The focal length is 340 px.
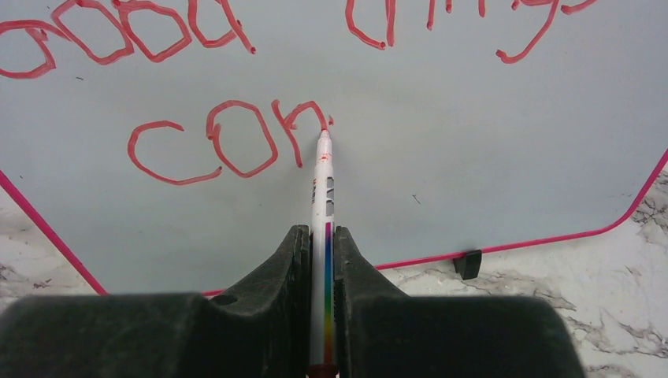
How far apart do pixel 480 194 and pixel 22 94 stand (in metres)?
0.266

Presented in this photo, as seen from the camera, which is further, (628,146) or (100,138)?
(628,146)

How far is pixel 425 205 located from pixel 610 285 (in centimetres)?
20.6

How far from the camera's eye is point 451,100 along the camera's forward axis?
0.190 meters

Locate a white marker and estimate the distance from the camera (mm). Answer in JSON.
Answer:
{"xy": [322, 189], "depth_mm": 156}

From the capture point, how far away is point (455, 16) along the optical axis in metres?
0.161

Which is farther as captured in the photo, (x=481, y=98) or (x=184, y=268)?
(x=184, y=268)

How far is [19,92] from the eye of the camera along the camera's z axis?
0.521ft

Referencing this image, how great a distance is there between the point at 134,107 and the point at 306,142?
8.9cm

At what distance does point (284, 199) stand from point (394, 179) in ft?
0.235

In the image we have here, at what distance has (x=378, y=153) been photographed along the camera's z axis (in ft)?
0.678

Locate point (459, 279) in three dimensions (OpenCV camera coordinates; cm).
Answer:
(10.7, 7.7, 29.6)

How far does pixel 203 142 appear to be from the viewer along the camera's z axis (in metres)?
0.187

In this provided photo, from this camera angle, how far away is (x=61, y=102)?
0.164 meters

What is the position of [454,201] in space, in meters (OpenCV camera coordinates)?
(0.083, 0.007, 0.240)

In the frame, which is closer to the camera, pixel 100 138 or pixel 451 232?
pixel 100 138

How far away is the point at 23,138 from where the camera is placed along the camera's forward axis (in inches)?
6.79

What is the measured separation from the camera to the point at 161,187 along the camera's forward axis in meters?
0.201
